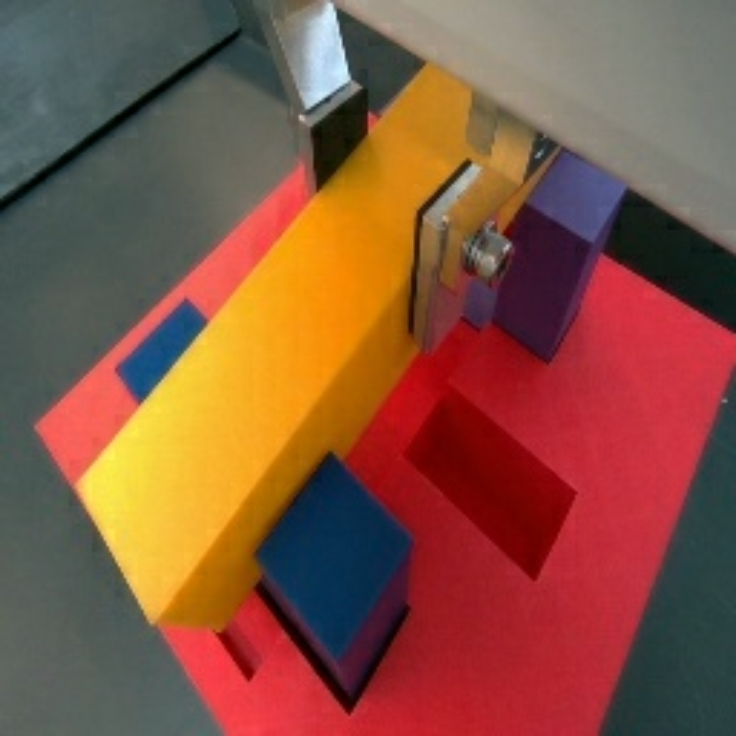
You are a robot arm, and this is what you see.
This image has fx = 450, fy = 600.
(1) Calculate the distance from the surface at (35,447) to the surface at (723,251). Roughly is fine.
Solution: 401 millimetres
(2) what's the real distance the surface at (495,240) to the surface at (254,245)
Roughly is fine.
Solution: 166 millimetres
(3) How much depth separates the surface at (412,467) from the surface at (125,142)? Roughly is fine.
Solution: 201 millimetres
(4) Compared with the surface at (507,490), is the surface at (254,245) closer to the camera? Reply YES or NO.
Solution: NO
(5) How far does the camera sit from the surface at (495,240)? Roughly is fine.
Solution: 106 millimetres
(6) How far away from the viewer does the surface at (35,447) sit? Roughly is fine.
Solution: 260 millimetres
